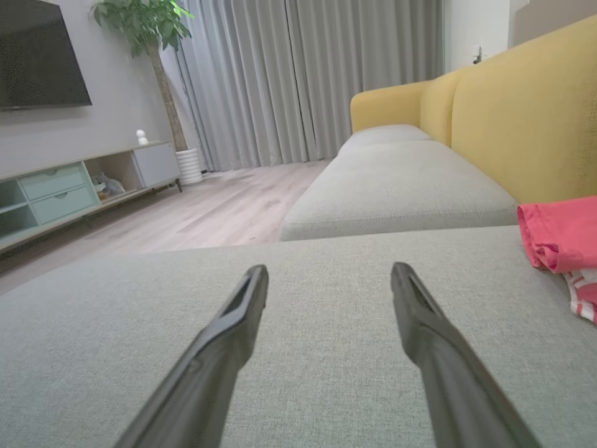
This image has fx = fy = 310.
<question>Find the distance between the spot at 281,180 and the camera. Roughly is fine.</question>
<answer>I'd estimate 10 ft.</answer>
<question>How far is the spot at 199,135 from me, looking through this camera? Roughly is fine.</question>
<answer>13 ft.</answer>
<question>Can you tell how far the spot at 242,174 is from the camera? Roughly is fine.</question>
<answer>About 12 ft from the camera.</answer>
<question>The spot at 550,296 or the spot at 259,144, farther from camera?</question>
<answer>The spot at 259,144, by depth.</answer>
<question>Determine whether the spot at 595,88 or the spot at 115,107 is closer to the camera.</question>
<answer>The spot at 595,88, it seems.</answer>
